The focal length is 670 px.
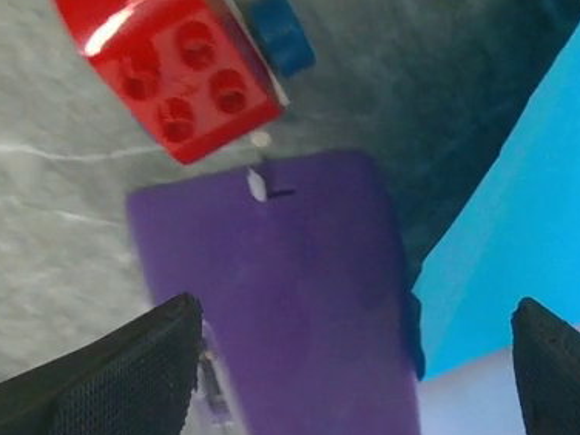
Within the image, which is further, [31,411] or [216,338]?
[216,338]

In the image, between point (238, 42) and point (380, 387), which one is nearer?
point (238, 42)

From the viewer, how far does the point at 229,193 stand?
0.902 ft

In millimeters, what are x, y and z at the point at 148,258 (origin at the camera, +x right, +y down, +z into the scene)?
(-52, 15, 259)

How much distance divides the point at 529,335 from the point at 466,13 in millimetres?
171

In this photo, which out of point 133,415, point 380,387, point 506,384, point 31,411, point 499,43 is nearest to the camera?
point 31,411

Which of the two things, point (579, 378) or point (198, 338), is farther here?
point (198, 338)

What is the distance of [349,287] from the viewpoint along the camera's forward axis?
0.245 m

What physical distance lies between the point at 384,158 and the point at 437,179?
1.31 inches

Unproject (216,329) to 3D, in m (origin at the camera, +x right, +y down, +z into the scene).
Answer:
(-0.025, 0.039, 0.238)

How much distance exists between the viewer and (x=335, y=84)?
0.264 meters

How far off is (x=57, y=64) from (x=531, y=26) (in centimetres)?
18.0

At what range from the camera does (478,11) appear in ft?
0.834

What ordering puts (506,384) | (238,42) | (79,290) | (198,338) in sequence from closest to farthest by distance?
1. (198,338)
2. (238,42)
3. (79,290)
4. (506,384)

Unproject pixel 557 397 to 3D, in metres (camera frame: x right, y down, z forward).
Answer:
(0.041, 0.027, 0.097)

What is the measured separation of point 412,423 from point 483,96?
0.477 ft

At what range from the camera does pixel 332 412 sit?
0.702 ft

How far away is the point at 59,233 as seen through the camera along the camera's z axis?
0.287 metres

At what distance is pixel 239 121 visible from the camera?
7.38 inches

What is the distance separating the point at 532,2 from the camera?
0.256 meters

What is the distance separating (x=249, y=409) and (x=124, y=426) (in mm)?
118

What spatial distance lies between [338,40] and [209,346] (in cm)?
12.1

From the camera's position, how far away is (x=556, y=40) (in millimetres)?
271
